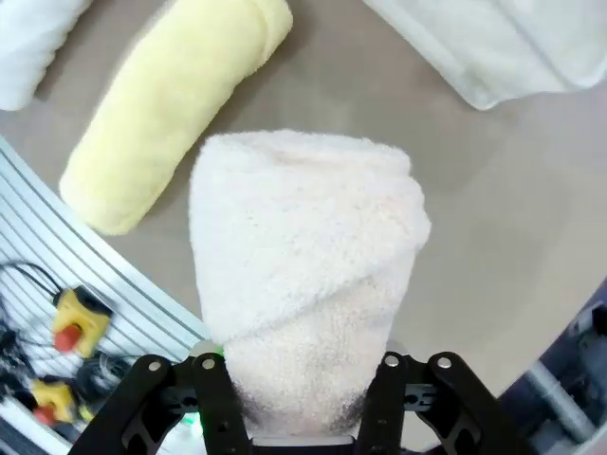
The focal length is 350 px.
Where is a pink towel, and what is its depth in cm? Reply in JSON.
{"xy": [303, 275], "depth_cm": 8.5}
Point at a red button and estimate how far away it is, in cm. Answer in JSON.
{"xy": [71, 327], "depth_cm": 39.8}
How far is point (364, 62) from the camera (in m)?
0.255
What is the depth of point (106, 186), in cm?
21.0
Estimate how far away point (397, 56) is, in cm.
25.4
